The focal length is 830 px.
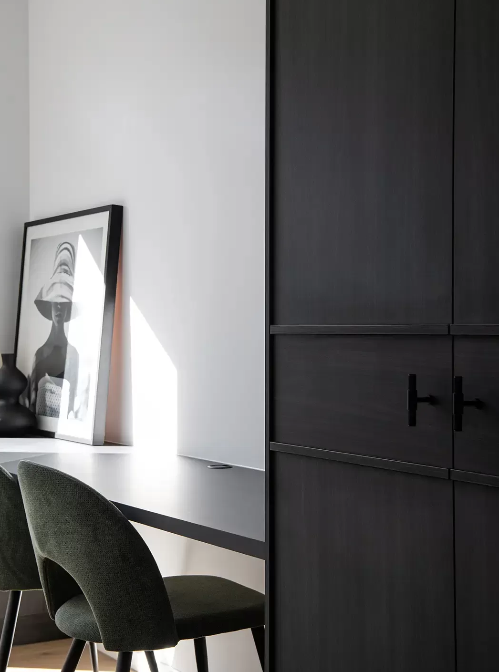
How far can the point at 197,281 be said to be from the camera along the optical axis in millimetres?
2865

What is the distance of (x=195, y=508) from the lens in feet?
6.65

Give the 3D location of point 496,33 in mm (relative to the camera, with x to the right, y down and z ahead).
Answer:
(349, -427, 1175)

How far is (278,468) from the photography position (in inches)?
60.5

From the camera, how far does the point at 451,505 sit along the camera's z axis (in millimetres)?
1230

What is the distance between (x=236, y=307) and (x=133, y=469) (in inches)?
24.4

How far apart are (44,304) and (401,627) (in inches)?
108

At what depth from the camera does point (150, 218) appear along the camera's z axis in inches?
123

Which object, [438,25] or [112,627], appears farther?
[112,627]

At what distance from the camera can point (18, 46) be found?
403cm

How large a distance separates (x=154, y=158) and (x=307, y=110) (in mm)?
1703

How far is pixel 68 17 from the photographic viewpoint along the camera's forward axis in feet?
12.1

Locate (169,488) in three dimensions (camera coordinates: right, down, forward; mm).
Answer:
(-225, 426, 2317)

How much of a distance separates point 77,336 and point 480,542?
8.23ft

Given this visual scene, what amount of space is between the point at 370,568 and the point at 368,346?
363 millimetres

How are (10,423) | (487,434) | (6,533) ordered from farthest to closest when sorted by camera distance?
(10,423), (6,533), (487,434)

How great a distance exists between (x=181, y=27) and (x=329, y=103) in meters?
1.70

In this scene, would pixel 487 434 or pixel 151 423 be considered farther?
pixel 151 423

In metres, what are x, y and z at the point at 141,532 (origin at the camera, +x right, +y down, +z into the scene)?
(-0.40, 0.74, 3.09)

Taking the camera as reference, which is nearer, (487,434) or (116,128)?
(487,434)

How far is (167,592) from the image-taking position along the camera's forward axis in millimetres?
2150

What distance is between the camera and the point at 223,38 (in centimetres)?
274

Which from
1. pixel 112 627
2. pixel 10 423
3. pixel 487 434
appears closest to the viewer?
pixel 487 434
